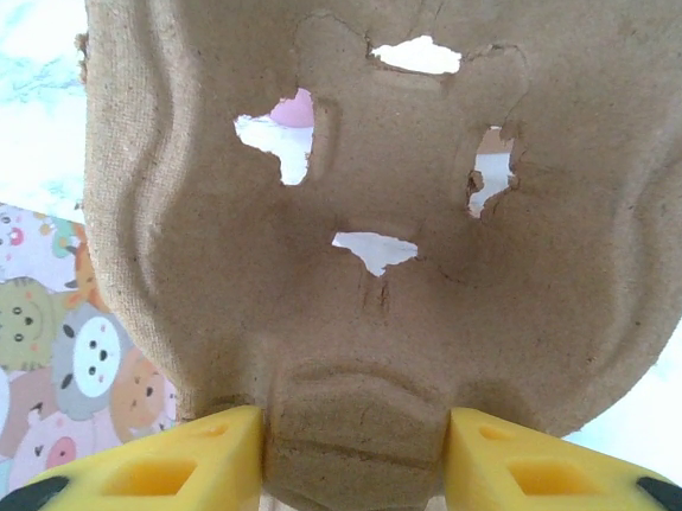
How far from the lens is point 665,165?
0.244ft

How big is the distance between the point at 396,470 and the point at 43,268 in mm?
269

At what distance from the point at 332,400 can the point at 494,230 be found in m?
0.048

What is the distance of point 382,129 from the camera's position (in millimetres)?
92

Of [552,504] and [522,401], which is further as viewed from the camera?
[522,401]

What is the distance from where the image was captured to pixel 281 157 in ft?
1.487

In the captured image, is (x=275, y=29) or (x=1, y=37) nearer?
(x=275, y=29)

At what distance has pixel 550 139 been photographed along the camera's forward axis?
0.084 metres

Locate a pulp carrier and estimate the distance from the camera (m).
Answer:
(185, 235), 0.084 m

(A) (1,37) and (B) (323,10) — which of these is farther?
(A) (1,37)

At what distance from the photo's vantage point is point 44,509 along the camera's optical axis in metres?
0.058

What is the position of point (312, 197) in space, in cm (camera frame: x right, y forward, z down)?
(-0.6, 10.0, -1.2)

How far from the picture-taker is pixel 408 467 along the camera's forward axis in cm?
8.6

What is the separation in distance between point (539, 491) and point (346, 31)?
8.4 cm

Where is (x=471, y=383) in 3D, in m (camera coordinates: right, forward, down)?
(0.025, 0.087, 0.024)

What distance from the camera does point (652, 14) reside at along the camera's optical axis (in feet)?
0.225

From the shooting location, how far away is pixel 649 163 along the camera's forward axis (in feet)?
0.245

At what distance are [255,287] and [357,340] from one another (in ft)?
0.078
